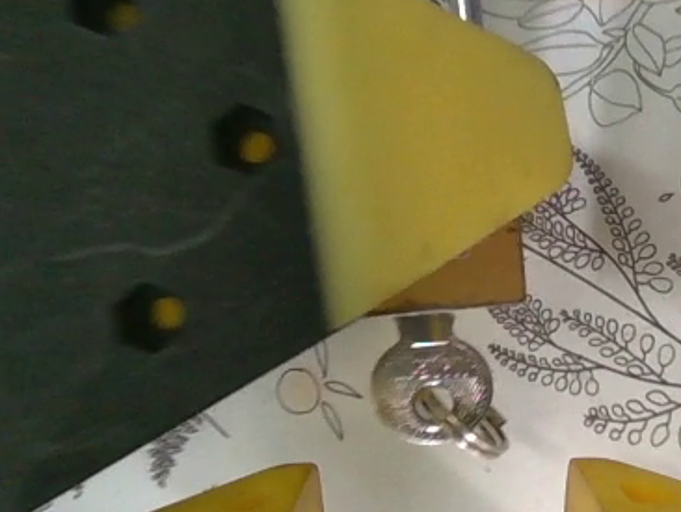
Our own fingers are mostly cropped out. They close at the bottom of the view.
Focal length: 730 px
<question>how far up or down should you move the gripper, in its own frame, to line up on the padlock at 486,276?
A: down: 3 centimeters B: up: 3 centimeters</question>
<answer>B</answer>
